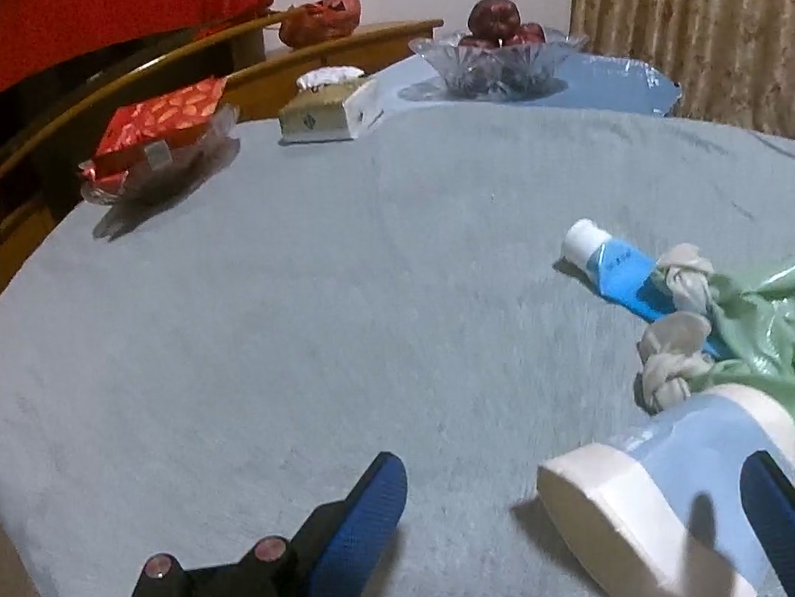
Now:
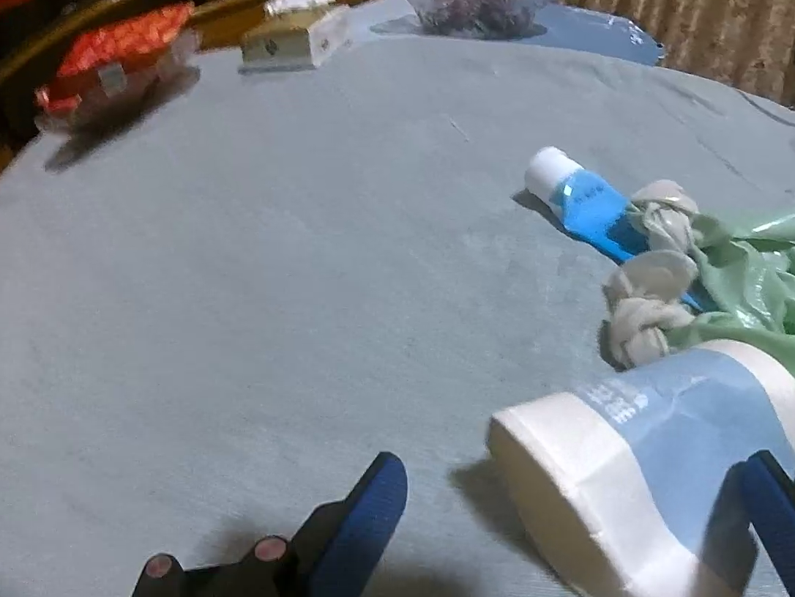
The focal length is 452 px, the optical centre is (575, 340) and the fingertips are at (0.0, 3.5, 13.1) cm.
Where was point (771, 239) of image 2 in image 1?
[778, 289]
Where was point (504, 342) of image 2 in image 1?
[556, 399]
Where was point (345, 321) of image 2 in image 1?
[416, 386]
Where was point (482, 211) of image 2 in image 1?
[525, 280]
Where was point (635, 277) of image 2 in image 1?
[661, 336]
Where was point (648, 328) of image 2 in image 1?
[672, 378]
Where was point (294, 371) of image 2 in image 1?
[375, 429]
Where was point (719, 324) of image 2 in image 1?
[730, 370]
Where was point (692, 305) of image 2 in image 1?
[711, 353]
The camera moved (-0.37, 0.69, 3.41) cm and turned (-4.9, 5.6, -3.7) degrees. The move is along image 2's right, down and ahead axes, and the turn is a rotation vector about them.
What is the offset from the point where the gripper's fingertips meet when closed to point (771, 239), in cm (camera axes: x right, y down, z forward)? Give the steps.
Match in image 1: (778, 289)
Lens distortion: significant, but it mostly cancels in the depth
Without the rotation = (778, 289) rotated by (4.9, -5.6, 3.7) degrees = (733, 264)
Shift in x = 733 - 771 = -38 px
Pixels from centre = 733 - 575 = 158 px
Depth = (focal length · move right - pixels from centre · move ahead) / shift = (452 · (-0.37) - 158 · 3.41) / (-38) = (-167.24 - 538.78) / (-38) = -706.02 / (-38) = 18.6 cm
Right of the camera ≈ 8.8 cm
Down from the camera ≈ -4.5 cm
From the fingertips = (right, down, depth) - fingertips = (8.8, -4.5, 18.6) - (0.0, 3.5, 13.1) = (8.8, -8.0, 5.5) cm
If I closed now, would that point be between the fingertips? no
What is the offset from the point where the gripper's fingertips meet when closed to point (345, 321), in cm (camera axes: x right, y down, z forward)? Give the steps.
Match in image 1: (416, 386)
Lens distortion: too large to triangulate
Depth by eye ≈ 16.4 cm
Right of the camera ≈ -9.2 cm
Down from the camera ≈ -0.7 cm
From the fingertips = (right, down, depth) - fingertips = (-9.2, -0.7, 16.4) - (0.0, 3.5, 13.1) = (-9.2, -4.2, 3.3) cm
If I closed now, would that point be between the fingertips? no
